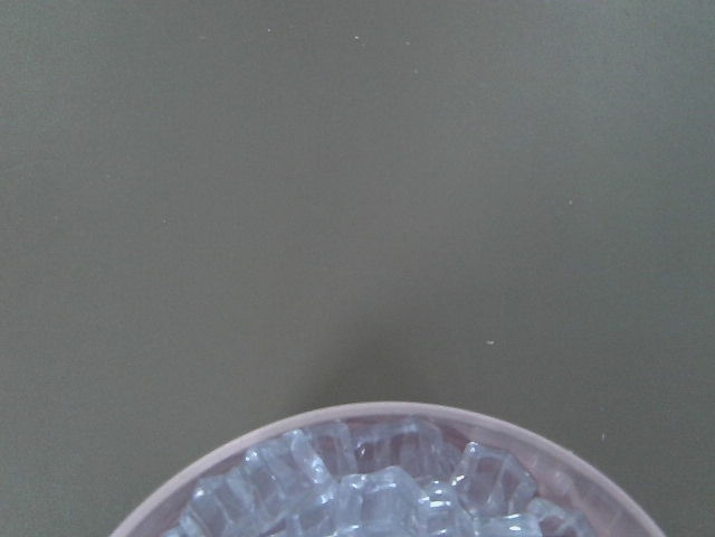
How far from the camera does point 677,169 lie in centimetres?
25.9

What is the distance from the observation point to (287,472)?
16.9 centimetres

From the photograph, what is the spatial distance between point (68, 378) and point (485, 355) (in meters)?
0.191

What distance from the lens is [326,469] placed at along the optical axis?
175mm

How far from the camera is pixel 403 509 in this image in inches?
6.83

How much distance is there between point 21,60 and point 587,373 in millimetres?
307

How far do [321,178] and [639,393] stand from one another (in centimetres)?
18.4

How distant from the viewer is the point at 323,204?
0.248 m

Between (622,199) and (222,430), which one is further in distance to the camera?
(622,199)

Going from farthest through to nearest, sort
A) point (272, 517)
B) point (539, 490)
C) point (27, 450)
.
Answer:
point (27, 450) → point (539, 490) → point (272, 517)

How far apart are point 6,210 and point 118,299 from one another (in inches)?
2.62

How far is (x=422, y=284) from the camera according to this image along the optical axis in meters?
0.247

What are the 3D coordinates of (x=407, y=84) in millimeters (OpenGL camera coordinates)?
(24, 92, -255)

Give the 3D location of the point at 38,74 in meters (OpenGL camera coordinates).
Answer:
(-0.151, 0.093, -0.245)

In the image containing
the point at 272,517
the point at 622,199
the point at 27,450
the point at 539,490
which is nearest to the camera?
the point at 272,517

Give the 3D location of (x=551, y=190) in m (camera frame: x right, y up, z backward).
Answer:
(0.095, 0.040, -0.254)

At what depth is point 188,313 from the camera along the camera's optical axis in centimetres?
24.0

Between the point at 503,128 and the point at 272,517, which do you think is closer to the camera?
the point at 272,517

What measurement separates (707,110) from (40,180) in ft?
1.077

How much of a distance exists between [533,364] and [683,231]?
0.101m

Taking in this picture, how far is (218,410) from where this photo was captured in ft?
0.777

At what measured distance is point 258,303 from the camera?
242 millimetres

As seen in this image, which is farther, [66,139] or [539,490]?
[66,139]
